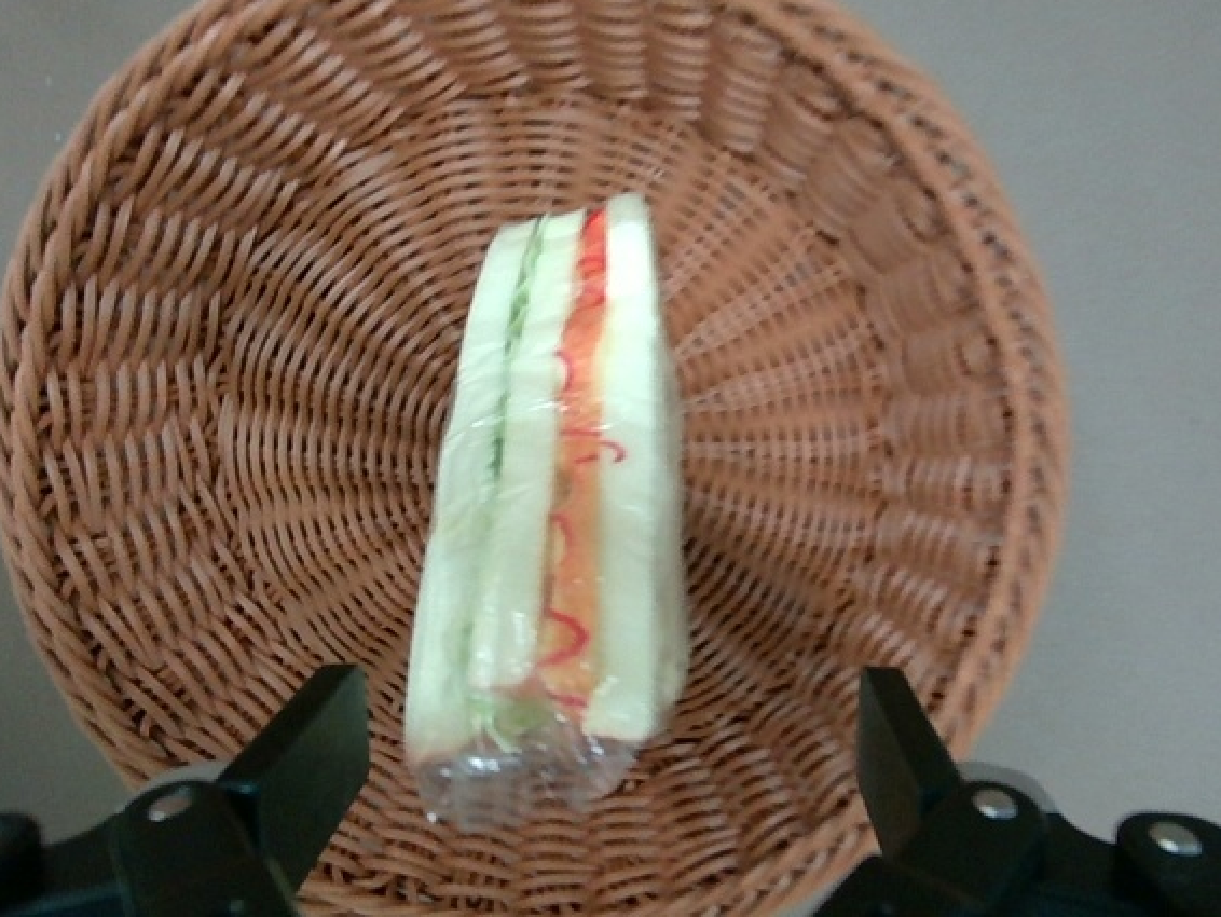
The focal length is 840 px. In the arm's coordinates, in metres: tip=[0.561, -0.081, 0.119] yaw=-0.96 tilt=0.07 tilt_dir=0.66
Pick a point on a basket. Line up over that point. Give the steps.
Basket: at (892, 376)
Going straight down, the gripper lands at: (619, 678)
Gap right in the image ≈ 0.078 m
Gap up in the image ≈ 0.053 m
Image right, in the arm's axes = (cos(yaw), sin(yaw)) = (cos(-0.96), sin(-0.96)) = (0.574, -0.819)
Image up, in the arm's axes = (-sin(yaw), cos(yaw)) = (0.819, 0.574)
Move = gap right × image right + gap up × image up = 0.078 × (0.574, -0.819) + 0.053 × (0.819, 0.574) = (0.088, -0.033) m
Goal = tip + move = (0.561, -0.081) + (0.088, -0.033) = (0.649, -0.114) m
Distance to move = √(0.088² + (-0.033)²) = 0.094 m
Lined up before moving (within 0.02 m)? 0.094 ≥ 0.02, so no
